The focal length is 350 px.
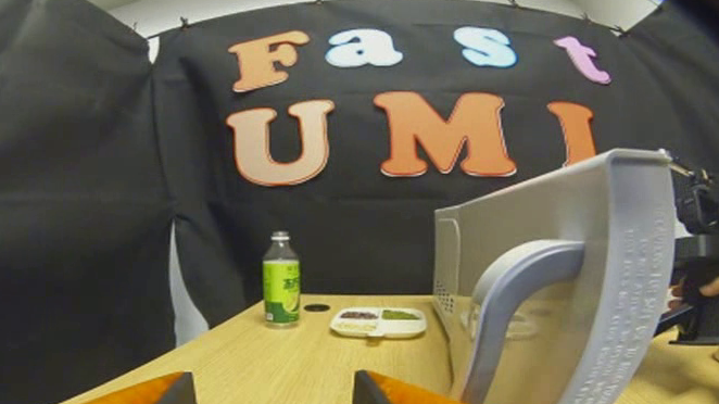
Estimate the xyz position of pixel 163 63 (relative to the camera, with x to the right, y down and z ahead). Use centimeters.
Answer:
(-70.2, -64.0, 108.8)

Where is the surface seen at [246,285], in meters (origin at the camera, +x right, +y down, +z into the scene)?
(-0.385, 0.324, 1.113)

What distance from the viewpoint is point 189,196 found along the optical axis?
1097 millimetres

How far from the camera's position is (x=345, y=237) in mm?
960

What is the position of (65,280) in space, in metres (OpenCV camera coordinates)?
(-0.694, 0.200, 0.590)

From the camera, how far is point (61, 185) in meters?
0.621

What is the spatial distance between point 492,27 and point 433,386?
1.116 metres

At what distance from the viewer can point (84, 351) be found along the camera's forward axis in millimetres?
599

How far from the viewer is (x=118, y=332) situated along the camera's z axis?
0.754 m

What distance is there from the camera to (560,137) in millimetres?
838

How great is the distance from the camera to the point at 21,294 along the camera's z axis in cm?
44.6

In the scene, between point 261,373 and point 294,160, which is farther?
point 294,160

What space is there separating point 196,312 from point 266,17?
1285mm

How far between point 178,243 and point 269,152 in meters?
0.493

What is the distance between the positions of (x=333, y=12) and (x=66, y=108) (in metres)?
0.940

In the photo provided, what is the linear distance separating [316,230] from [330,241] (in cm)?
5.4

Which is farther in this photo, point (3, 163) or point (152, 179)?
point (152, 179)

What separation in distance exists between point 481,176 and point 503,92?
29.2cm

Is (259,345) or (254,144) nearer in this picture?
(259,345)

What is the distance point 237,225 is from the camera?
1.036 m

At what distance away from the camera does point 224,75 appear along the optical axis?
3.577ft
